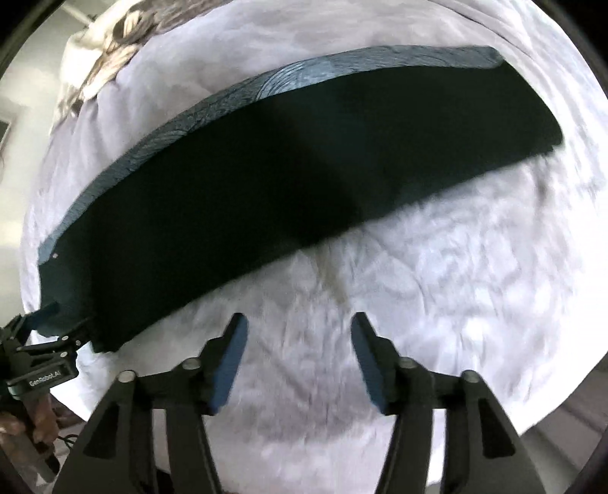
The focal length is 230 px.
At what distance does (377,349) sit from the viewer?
86 millimetres

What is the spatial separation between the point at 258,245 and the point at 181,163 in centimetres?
11.8

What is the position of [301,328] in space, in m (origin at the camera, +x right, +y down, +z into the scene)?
(0.001, 0.054, 0.165)

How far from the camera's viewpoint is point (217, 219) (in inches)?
7.22

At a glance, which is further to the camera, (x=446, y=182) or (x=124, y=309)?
(x=124, y=309)

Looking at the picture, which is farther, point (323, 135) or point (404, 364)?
point (323, 135)

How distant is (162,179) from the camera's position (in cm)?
19.7

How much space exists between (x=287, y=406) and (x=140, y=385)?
12.9 centimetres

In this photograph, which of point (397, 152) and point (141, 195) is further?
point (141, 195)

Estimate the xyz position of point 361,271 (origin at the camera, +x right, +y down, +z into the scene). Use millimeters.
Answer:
(44, 12, 164)

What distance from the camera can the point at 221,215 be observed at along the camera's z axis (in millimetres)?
183

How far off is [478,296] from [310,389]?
0.499ft

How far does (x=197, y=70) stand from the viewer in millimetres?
208

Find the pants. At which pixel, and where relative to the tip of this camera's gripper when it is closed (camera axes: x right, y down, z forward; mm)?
[265, 189], offset (-28, -88, 48)

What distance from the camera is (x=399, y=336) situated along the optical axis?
155 mm

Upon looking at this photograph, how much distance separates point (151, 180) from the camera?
0.654 feet

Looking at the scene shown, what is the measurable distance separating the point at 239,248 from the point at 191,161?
10.0 cm

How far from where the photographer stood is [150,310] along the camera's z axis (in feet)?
0.640
